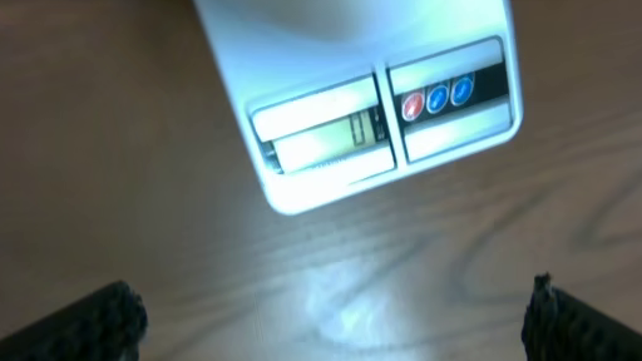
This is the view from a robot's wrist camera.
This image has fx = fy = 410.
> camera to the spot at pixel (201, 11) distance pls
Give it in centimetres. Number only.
19.4
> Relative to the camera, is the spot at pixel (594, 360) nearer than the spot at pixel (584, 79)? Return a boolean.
true
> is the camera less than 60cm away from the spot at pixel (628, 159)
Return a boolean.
true
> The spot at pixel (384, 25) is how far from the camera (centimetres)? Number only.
19.1
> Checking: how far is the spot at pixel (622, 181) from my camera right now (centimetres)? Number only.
26.5
